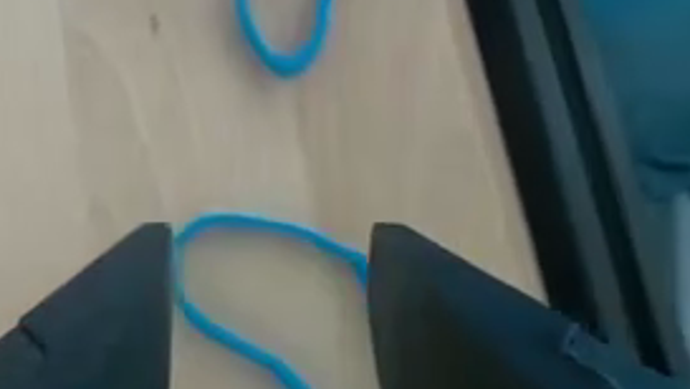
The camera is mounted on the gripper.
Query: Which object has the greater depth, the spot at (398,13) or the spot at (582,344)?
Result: spot at (398,13)
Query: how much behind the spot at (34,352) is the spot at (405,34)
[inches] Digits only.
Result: 5.0
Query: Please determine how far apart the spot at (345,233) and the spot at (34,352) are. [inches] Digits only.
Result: 4.5
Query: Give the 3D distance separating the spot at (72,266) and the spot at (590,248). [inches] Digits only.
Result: 4.4
